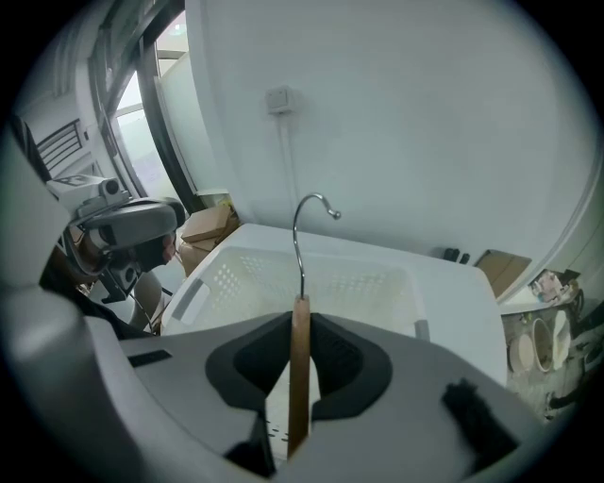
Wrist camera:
Report the depth difference of the spot at pixel [324, 295] with respect to the spot at pixel [367, 264]. Tell me briefly.
That's about 70 mm.
Report the depth difference of the container at [236, 276] with respect to the spot at pixel [333, 276]. Tell me briefly.
That's about 45 mm.
Report the depth difference of the spot at pixel [328, 151] with respect to the spot at pixel [231, 252]. Tell me briefly.
That's about 173 mm.
Using depth, how far is the container at [236, 276] from the spot at pixel [260, 199]? Tell me briefly.
Looks like 504 mm.
Out of the spot at pixel [260, 199] and the spot at pixel [346, 255], which one is the farther away? Tell me briefly.
The farther one is the spot at pixel [260, 199].
